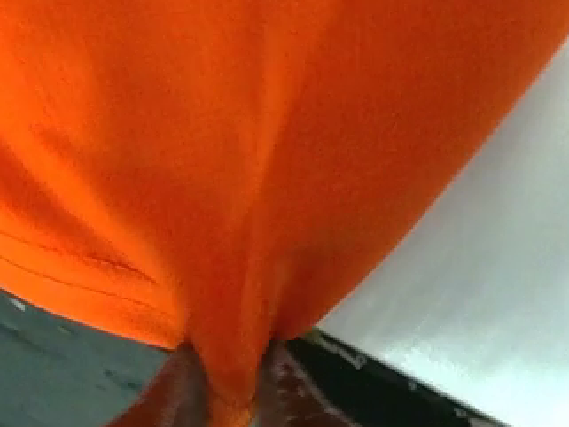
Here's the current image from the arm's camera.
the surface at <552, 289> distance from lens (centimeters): 13
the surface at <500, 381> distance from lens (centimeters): 14
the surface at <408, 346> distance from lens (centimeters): 14
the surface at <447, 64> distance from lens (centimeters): 11
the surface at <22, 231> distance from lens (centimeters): 13
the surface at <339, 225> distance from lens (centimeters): 12
